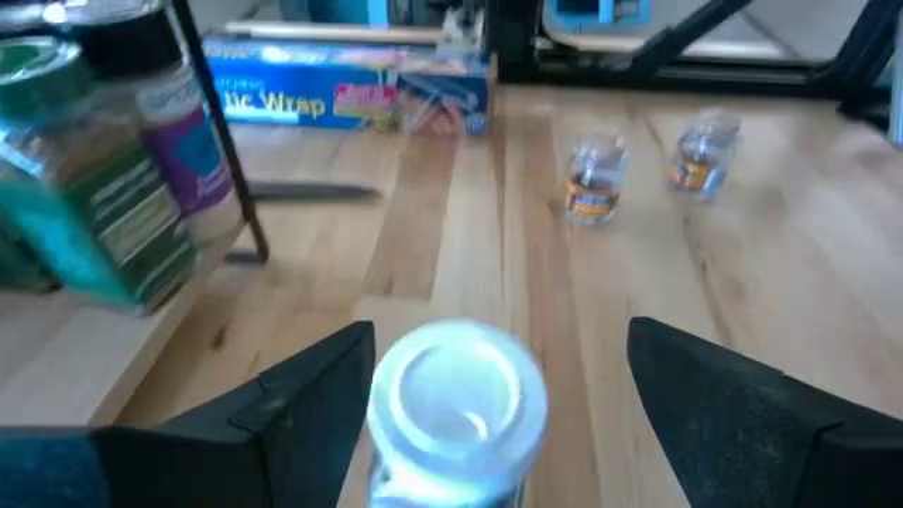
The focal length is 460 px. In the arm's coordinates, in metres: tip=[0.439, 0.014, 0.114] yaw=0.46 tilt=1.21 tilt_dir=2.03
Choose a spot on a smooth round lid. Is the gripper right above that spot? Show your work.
Smooth round lid: at (45, 76)
Spot straight below the gripper: (493, 366)
Gap right in the image ≈ -0.144 m
Gap up in the image ≈ 0.079 m
Image right, in the arm's axes = (cos(yaw), sin(yaw)) = (cos(0.46), sin(0.46)) = (0.896, 0.444)
Image up, in the arm's axes = (-sin(yaw), cos(yaw)) = (-0.444, 0.896)
Move = gap right * image right + gap up * image up = -0.144 * (0.896, 0.444) + 0.079 * (-0.444, 0.896) = (-0.164, 0.007) m
Target = tip + move = (0.439, 0.014) + (-0.164, 0.007) = (0.275, 0.021) m
Distance to move = sqrt((-0.164)^2 + 0.007^2) = 0.164 m
Lined up (within 0.02 m)? 0.164 >= 0.02, so no
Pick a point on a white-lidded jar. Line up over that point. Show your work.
White-lidded jar: at (459, 402)
Spot straight below the gripper: (493, 366)
Gap right in the image ≈ -0.009 m
Gap up in the image ≈ -0.010 m
Image right, in the arm's axes = (cos(yaw), sin(yaw)) = (cos(0.46), sin(0.46)) = (0.896, 0.444)
Image up, in the arm's axes = (-sin(yaw), cos(yaw)) = (-0.444, 0.896)
Move = gap right * image right + gap up * image up = -0.009 * (0.896, 0.444) + (-0.010) * (-0.444, 0.896) = (-0.004, -0.013) m
Target = tip + move = (0.439, 0.014) + (-0.004, -0.013) = (0.435, 0.001) m
Distance to move = sqrt((-0.004)^2 + (-0.013)^2) = 0.014 m
Lined up already (within 0.02 m)? 0.014 < 0.02, so yes
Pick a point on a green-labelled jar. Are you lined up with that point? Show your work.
Green-labelled jar: at (89, 206)
Spot straight below the gripper: (493, 366)
Gap right in the image ≈ -0.146 m
Gap up in the image ≈ 0.069 m
Image right, in the arm's axes = (cos(yaw), sin(yaw)) = (cos(0.46), sin(0.46)) = (0.896, 0.444)
Image up, in the arm's axes = (-sin(yaw), cos(yaw)) = (-0.444, 0.896)
Move = gap right * image right + gap up * image up = -0.146 * (0.896, 0.444) + 0.069 * (-0.444, 0.896) = (-0.161, -0.003) m
Target = tip + move = (0.439, 0.014) + (-0.161, -0.003) = (0.278, 0.011) m
Distance to move = sqrt((-0.161)^2 + (-0.003)^2) = 0.161 m
Lined up (within 0.02 m)? 0.161 >= 0.02, so no
